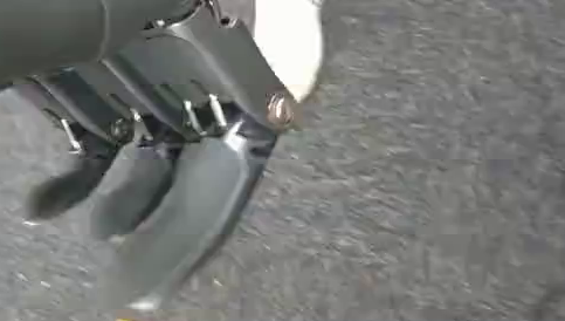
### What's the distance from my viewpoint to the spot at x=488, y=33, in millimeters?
Around 705 mm

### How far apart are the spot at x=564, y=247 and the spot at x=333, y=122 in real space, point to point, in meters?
Around 0.338 m

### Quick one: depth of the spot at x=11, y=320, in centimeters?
Around 80.0 cm

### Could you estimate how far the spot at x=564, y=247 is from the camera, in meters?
Around 0.572 m

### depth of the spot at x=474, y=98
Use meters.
Around 0.681 m

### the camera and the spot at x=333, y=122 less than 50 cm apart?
No

